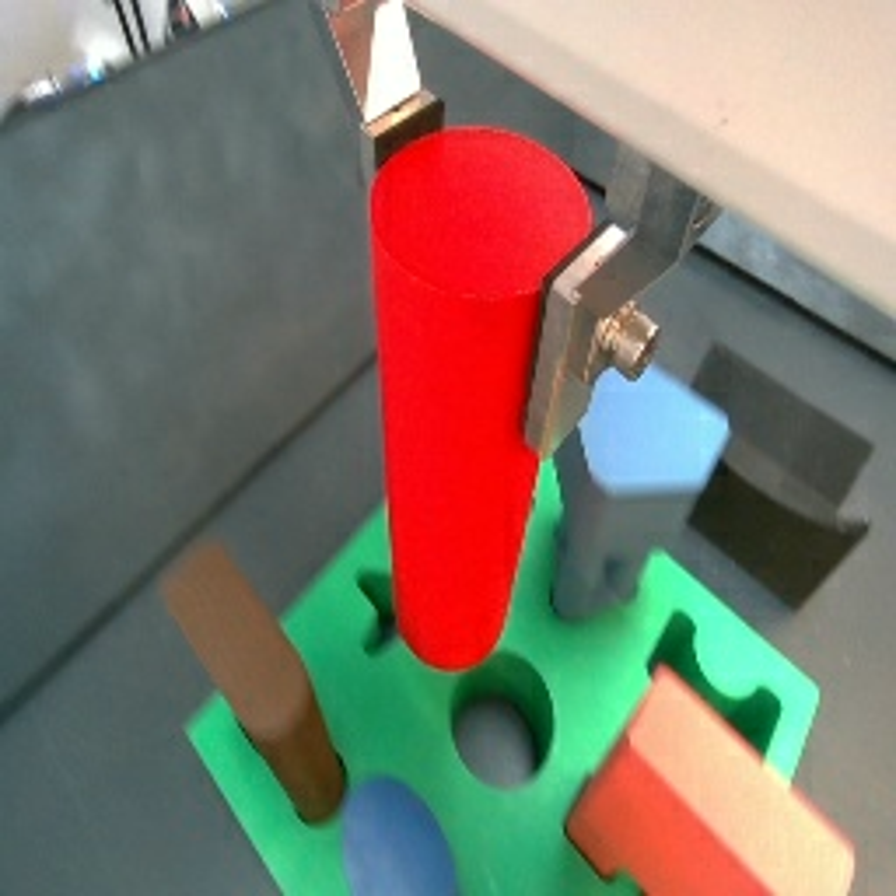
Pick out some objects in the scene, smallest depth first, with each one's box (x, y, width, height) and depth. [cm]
orange block: [567, 668, 287, 228]; 16.6 cm
brown peg: [161, 542, 185, 280]; 18.4 cm
blue oval peg: [343, 777, 115, 119]; 19.5 cm
blue gray hexagonal block: [553, 368, 175, 252]; 22.3 cm
green peg board: [189, 466, 630, 430]; 27.4 cm

